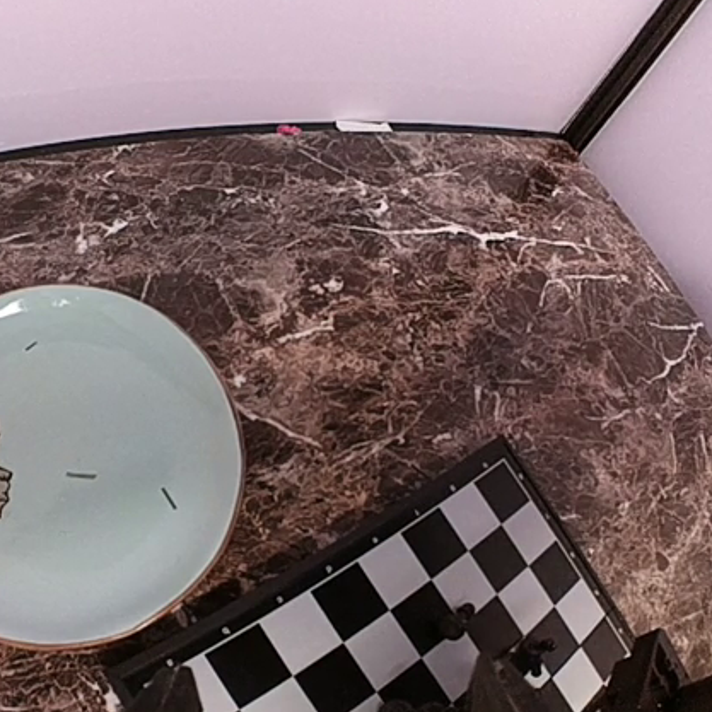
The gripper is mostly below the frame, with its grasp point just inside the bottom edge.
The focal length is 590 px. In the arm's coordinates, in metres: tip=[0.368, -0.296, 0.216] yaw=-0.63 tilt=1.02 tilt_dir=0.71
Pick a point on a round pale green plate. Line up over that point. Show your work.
Round pale green plate: at (64, 466)
Spot straight below the gripper: (193, 702)
Gap right in the image ≈ -0.078 m
Gap up in the image ≈ 0.112 m
Image right, in the arm's axes = (cos(yaw), sin(yaw)) = (cos(-0.63), sin(-0.63)) = (0.808, -0.589)
Image up, in the arm's axes = (-sin(yaw), cos(yaw)) = (0.589, 0.808)
Move = gap right · image right + gap up · image up = -0.078 · (0.808, -0.589) + 0.112 · (0.589, 0.808) = (0.003, 0.136) m
Target = tip + move = (0.368, -0.296) + (0.003, 0.136) = (0.371, -0.160) m
Distance to move = √(0.003² + 0.136²) = 0.136 m
Lined up before moving (within 0.02 m)? 0.136 ≥ 0.02, so no
